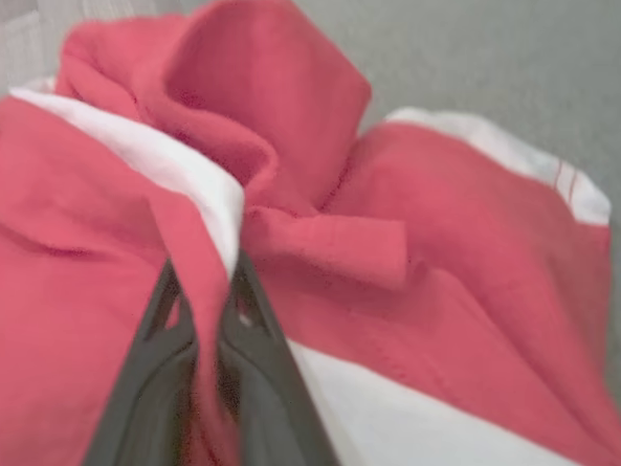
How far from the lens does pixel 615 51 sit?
23.2cm

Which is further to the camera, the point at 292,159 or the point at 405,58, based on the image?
the point at 405,58

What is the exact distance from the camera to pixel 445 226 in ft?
0.41

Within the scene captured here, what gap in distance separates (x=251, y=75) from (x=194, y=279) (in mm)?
57

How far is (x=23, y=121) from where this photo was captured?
5.11 inches

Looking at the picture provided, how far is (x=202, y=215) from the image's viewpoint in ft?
0.33

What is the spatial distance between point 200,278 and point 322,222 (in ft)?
0.10

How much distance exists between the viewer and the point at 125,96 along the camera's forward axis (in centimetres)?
12.6

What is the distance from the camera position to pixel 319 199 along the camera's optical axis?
12.9cm

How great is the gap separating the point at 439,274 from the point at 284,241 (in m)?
0.03

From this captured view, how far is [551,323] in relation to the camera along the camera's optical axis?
0.370ft

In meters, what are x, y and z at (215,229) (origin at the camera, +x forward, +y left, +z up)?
(0.097, 0.018, 0.001)

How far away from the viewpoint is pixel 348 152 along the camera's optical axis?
0.446 feet

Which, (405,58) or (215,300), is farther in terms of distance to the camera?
(405,58)

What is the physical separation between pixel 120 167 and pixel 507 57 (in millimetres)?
186

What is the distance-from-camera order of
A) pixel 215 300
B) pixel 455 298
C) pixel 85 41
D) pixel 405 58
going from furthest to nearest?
pixel 405 58 > pixel 85 41 > pixel 455 298 > pixel 215 300

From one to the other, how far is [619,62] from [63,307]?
23.1 cm

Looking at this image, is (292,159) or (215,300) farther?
(292,159)

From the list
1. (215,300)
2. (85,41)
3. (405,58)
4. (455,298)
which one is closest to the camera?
(215,300)

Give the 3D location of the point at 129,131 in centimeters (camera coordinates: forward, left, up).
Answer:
(11.4, 4.2, 2.4)

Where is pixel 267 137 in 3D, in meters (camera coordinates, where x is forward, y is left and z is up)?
(0.125, 0.010, 0.023)

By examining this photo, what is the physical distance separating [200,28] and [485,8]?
188 millimetres

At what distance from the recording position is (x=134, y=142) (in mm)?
113
